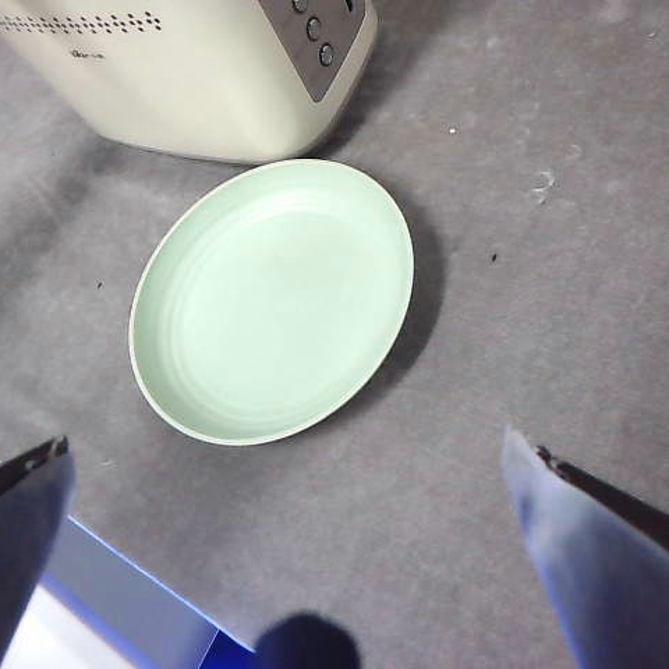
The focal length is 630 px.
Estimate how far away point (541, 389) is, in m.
0.325
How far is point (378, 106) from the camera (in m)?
0.450
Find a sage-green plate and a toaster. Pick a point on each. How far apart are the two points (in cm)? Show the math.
Sage-green plate: at (271, 305), depth ≈ 41.5 cm
Toaster: at (218, 80), depth ≈ 37.8 cm
Gap across the image ≈ 13.7 cm
Depth gap = 41.5 - 37.8 = 3.7 cm
Straight-line distance = √(gap across the image² + depth gap²) = √(13.7² + 3.7²) = 14.2 cm
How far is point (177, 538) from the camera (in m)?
0.381
